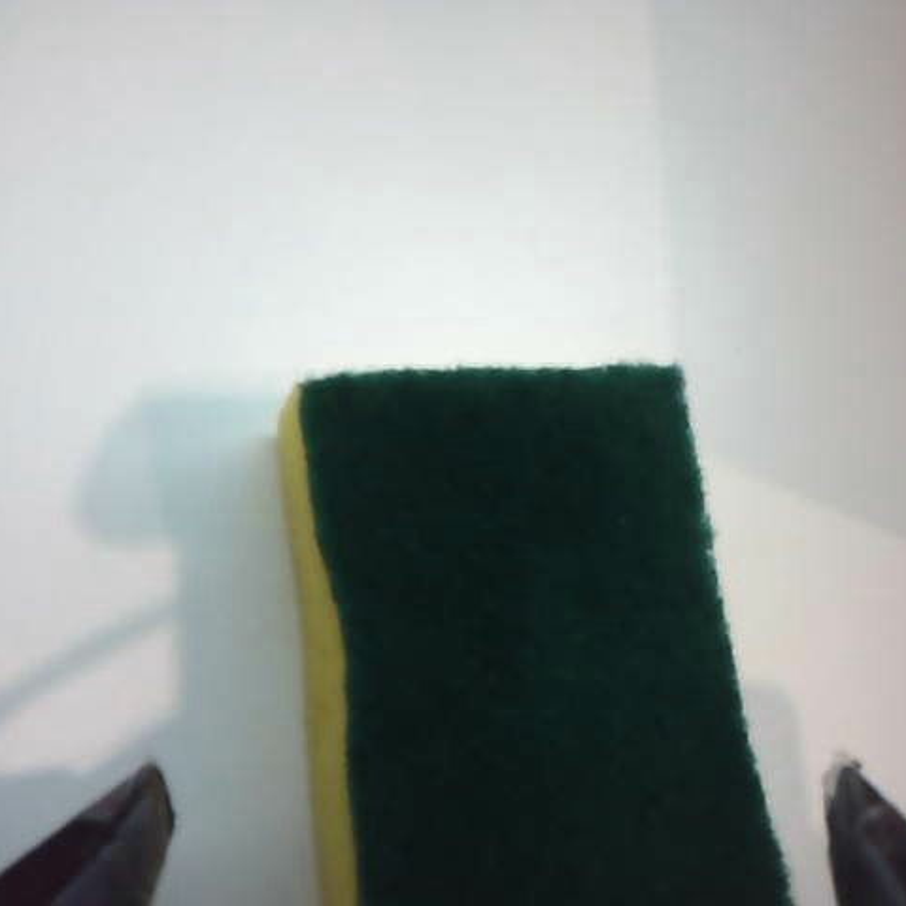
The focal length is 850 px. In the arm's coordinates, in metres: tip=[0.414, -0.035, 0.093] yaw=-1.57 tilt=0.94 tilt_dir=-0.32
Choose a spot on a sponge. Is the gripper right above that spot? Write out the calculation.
Sponge: at (529, 737)
Spot straight below the gripper: (427, 794)
Error right in the image ≈ 0.015 m
Error up in the image ≈ 0.008 m
Image right, in the arm's axes = (cos(yaw), sin(yaw)) = (cos(-1.57), sin(-1.57)) = (0.001, -1.000)
Image up, in the arm's axes = (-sin(yaw), cos(yaw)) = (1.000, 0.001)
Move = error right × image right + error up × image up = 0.015 × (0.001, -1.000) + 0.008 × (1.000, 0.001) = (0.008, -0.015) m
Target = tip + move = (0.414, -0.035) + (0.008, -0.015) = (0.422, -0.050) m
Length of the move = √(0.008² + (-0.015)²) = 0.017 m
Lined up (within 0.02 m)? 0.017 < 0.02, so yes
